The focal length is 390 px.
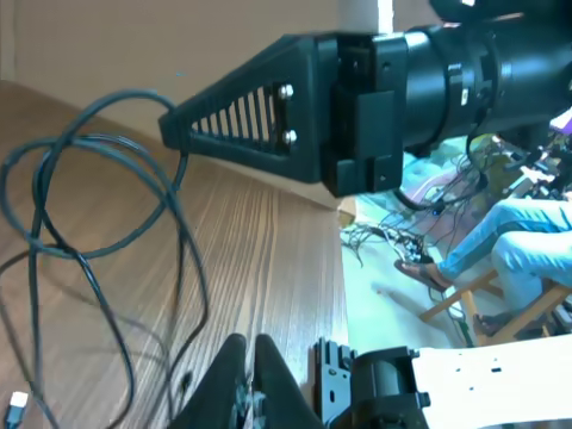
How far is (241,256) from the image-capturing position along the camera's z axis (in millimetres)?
650

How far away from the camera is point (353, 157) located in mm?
172

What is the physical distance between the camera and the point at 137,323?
47.4cm

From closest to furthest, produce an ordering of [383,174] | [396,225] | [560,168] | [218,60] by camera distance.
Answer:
[383,174]
[218,60]
[560,168]
[396,225]

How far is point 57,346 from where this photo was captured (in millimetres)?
411

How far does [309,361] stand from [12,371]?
14.16 inches

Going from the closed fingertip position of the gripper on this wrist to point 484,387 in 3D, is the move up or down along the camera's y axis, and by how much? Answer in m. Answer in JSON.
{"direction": "down", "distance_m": 0.112}

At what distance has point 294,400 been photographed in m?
0.062

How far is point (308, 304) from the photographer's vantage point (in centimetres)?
62.9

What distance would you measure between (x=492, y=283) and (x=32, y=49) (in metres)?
1.895

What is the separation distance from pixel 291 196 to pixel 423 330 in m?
1.461

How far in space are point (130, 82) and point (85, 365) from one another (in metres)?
0.573

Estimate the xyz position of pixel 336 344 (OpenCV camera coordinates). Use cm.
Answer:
(7.1, 18.8, 56.3)

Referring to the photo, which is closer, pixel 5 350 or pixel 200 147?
pixel 200 147

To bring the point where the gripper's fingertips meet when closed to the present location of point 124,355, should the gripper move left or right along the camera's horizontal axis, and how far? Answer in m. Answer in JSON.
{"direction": "left", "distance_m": 0.178}

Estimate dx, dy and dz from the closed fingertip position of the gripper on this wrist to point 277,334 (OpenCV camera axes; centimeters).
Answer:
(-0.5, 13.8, 46.1)

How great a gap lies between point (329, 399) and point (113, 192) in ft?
1.532

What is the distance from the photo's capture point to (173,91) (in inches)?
30.35

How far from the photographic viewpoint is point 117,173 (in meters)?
0.683

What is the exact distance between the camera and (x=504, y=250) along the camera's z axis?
4.576 feet

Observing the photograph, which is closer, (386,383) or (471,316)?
(386,383)

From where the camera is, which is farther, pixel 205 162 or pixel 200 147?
pixel 205 162

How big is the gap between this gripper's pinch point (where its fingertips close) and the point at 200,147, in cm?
12.0

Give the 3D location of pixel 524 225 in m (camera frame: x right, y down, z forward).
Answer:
(0.899, 0.043, 1.532)

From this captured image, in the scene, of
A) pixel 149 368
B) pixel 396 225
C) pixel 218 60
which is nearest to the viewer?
pixel 149 368

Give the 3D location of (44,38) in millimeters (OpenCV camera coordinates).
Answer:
(-480, -351, 725)

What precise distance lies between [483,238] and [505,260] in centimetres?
37.1
